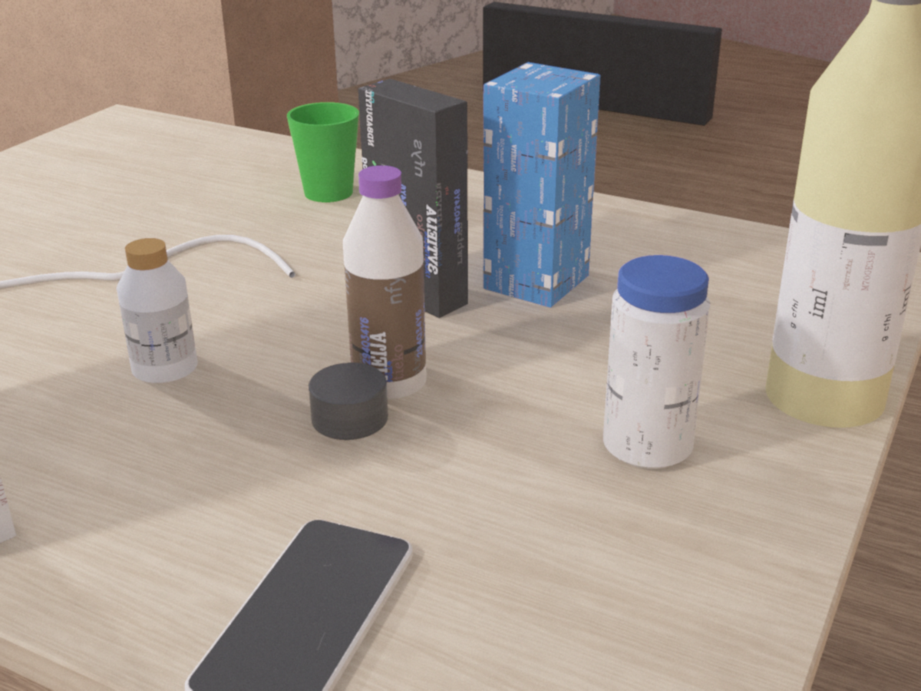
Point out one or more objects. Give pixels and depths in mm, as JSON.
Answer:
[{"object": "cup", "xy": [325, 149], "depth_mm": 1146}, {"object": "jar", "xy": [655, 360], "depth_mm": 724}]

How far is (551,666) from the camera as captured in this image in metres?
0.62

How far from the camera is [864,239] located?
2.434 feet

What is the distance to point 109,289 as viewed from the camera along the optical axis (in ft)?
3.33

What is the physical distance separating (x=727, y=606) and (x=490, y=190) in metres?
0.43

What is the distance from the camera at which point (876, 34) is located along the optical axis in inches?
27.67

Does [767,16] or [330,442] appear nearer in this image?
[330,442]

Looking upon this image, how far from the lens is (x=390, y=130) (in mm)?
915

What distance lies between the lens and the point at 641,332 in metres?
0.72

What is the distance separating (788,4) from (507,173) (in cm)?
368.1

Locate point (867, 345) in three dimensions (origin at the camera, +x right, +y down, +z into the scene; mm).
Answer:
(284, 0, 782)

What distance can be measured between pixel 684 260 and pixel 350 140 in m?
0.51

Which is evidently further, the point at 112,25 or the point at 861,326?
the point at 112,25

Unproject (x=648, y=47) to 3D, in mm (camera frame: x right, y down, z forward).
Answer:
(594, -943, 3551)

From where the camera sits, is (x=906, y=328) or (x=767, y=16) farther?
(x=767, y=16)

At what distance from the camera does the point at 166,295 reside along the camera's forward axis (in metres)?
0.84

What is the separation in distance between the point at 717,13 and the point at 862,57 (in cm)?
399.9

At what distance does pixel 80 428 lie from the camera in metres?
0.82
